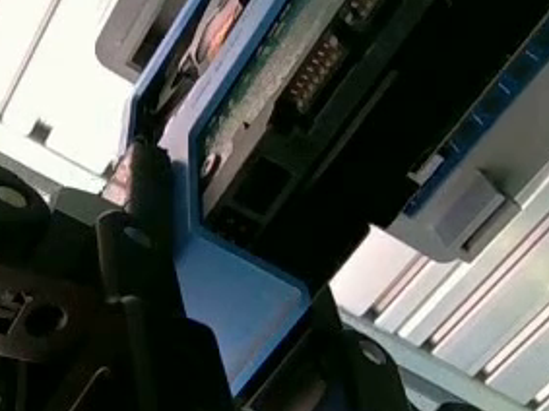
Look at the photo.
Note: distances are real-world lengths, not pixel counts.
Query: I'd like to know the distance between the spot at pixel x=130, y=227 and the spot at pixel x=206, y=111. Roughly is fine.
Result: 2 in.
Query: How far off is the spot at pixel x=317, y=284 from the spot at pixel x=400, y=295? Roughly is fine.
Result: 11 in.
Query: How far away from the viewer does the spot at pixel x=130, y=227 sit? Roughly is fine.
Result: 5 in.
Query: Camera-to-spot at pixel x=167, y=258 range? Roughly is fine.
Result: 5 in.
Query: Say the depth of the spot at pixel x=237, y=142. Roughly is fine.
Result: 6 in.
